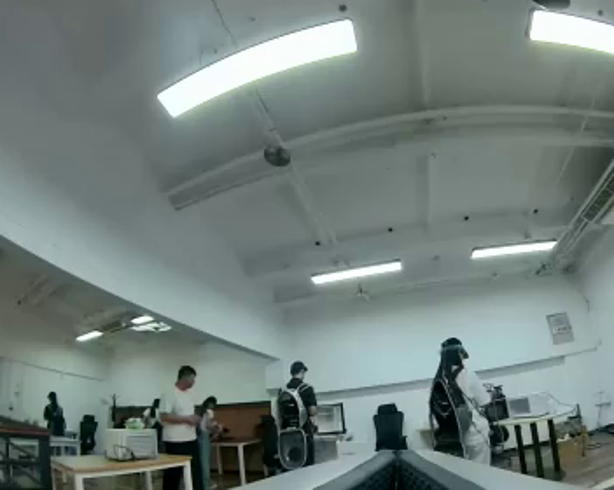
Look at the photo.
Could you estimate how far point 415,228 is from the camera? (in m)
3.41
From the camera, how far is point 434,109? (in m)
2.12
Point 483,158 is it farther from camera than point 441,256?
nope
